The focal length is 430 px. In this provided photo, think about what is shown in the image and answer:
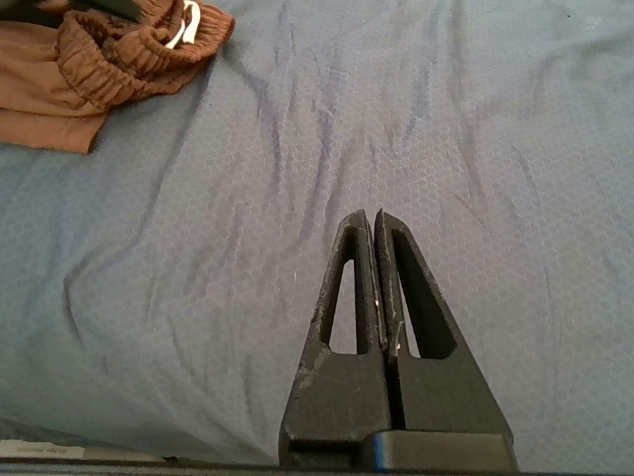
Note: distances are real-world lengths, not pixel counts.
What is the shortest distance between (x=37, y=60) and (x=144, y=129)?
106 millimetres

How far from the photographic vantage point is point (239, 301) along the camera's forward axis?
0.267 metres

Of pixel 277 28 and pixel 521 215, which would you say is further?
pixel 277 28

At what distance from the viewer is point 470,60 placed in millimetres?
348

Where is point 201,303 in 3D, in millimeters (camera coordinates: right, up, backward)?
(-72, -41, -272)

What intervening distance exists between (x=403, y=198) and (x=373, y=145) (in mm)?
52

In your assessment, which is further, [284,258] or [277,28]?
[277,28]

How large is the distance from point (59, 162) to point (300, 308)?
8.23 inches

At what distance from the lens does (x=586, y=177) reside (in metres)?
0.273

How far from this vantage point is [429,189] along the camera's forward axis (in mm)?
275

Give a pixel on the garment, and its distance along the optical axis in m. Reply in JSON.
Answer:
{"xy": [8, 80], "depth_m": 0.329}

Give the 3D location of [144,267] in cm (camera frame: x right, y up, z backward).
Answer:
(-11.1, -1.9, -27.8)

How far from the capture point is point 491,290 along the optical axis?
242 millimetres

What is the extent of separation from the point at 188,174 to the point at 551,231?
23.9cm

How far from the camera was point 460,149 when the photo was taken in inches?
11.52

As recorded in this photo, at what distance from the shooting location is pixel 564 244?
0.821ft

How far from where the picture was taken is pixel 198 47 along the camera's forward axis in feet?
1.164
